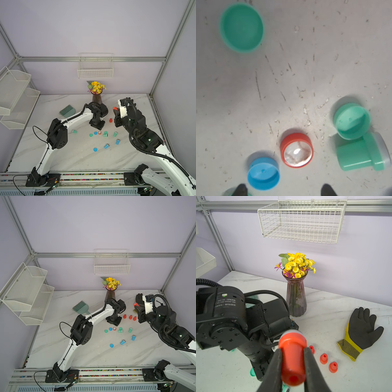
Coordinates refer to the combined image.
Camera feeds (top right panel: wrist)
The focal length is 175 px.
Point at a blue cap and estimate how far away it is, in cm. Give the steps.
Pixel: (264, 174)
Edge pixels: (247, 174), (279, 174)
Apparent span = 279 - 247 = 32 px
Actual span ≈ 2.7 cm
Distance from the camera = focal length * actual span / apparent span = 175 * 2.7 / 32 = 14.8 cm
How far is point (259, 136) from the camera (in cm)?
13.8
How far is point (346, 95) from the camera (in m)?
0.133
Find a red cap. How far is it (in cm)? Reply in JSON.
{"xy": [296, 151], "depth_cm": 13.6}
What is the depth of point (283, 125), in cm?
13.6
